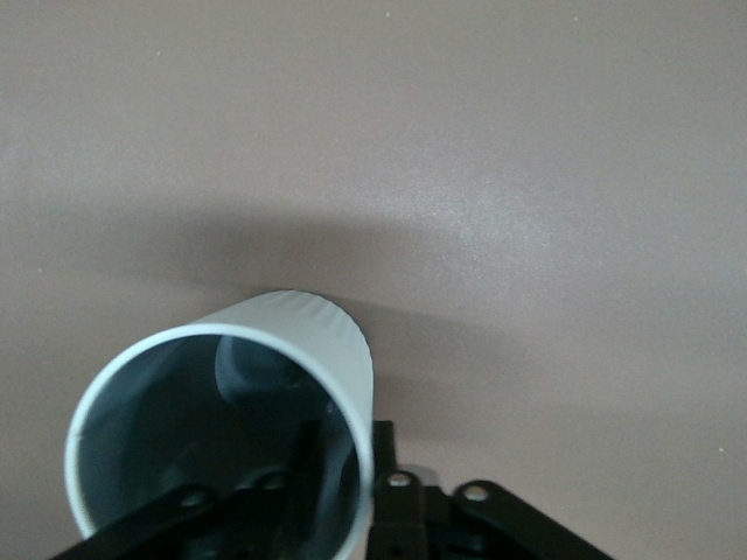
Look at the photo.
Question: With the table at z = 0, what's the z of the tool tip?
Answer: About 51 millimetres

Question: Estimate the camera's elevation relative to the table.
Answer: About 208 millimetres

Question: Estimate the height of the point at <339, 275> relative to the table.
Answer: About 0 millimetres

